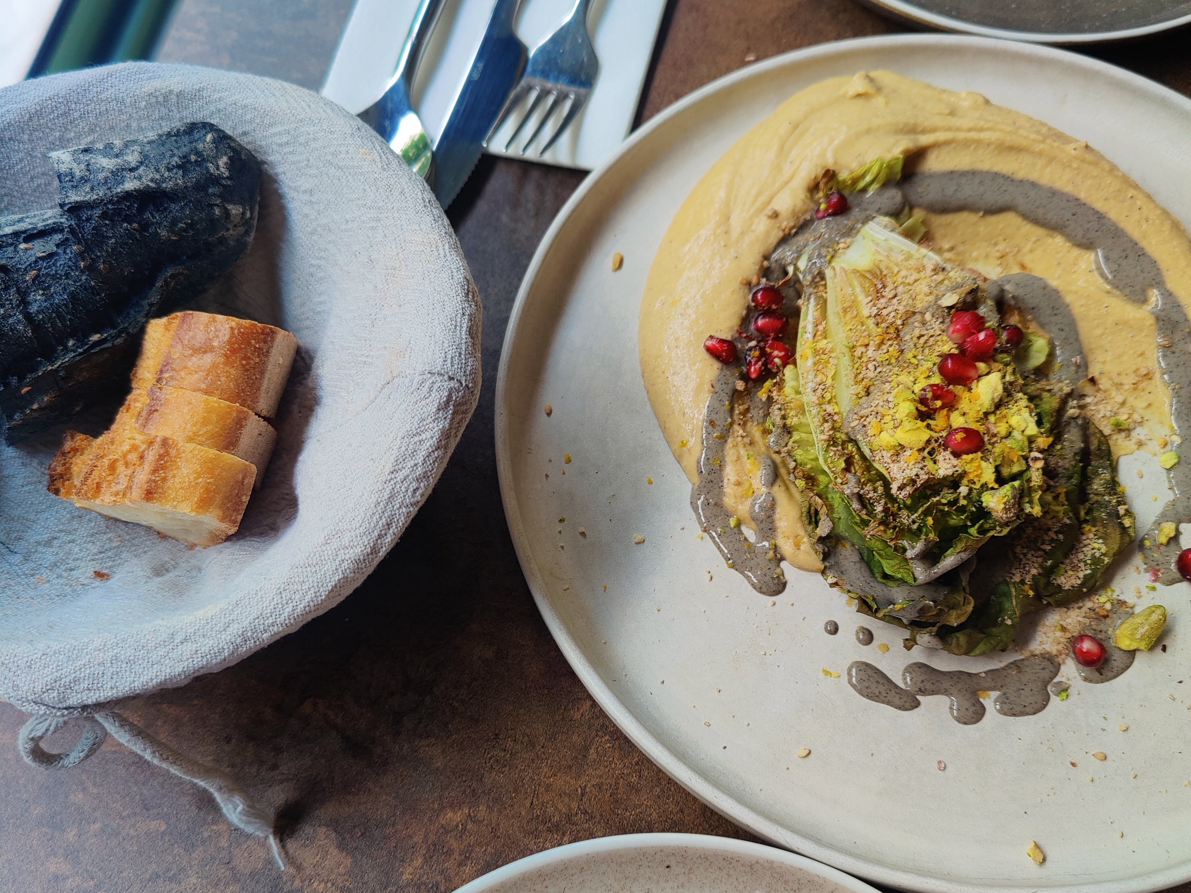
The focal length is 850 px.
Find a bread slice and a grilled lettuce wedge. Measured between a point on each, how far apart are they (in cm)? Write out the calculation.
Bread slice: pixel (156, 484), depth ≈ 23.5 cm
Grilled lettuce wedge: pixel (906, 462), depth ≈ 26.7 cm
Offset across the image ≈ 22.0 cm
Depth offset = 26.7 − 23.5 = 3.2 cm
Total distance = √(offset across the image² + depth offset²) = √(22.0² + 3.2²) = 22.2 cm
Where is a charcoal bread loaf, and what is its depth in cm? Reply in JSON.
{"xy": [161, 205], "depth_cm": 24.6}
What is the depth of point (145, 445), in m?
0.239
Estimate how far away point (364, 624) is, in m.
0.323
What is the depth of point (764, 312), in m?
0.317
